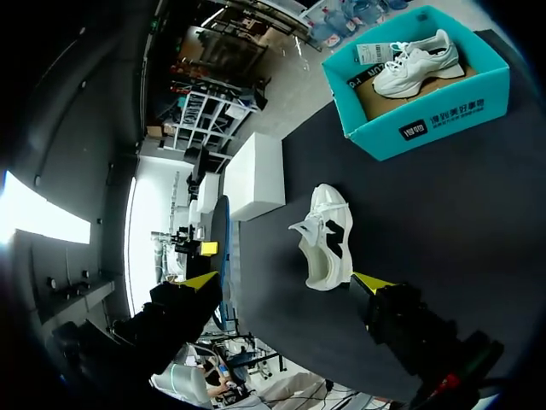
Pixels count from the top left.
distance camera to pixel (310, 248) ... 43.9 centimetres
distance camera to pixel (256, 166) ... 65.2 centimetres
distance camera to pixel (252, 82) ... 295.4 centimetres
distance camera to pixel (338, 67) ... 38.8 centimetres
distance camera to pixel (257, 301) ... 82.1 centimetres
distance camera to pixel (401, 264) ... 32.9 centimetres
